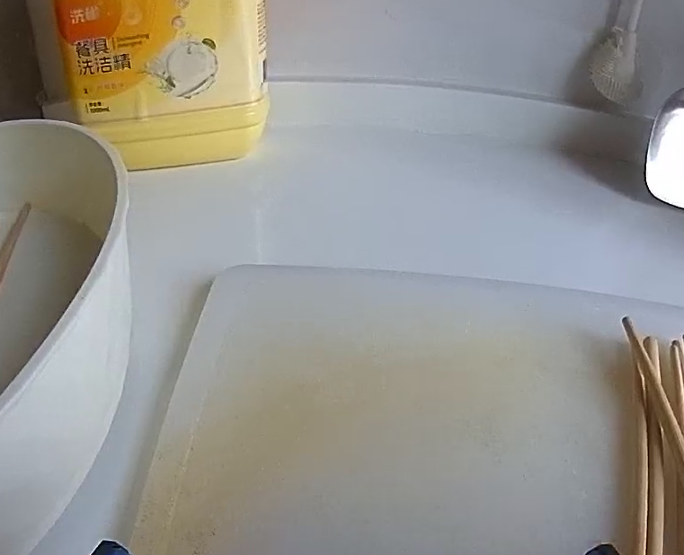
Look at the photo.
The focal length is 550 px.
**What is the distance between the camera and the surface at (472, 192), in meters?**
0.35 meters.

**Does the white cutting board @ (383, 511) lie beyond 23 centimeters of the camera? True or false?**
False.

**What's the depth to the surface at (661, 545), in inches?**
6 inches.

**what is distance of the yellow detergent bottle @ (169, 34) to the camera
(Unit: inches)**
12 inches.

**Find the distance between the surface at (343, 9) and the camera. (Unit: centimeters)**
38 centimeters.

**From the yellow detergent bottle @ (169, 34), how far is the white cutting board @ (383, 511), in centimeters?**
29 centimeters.

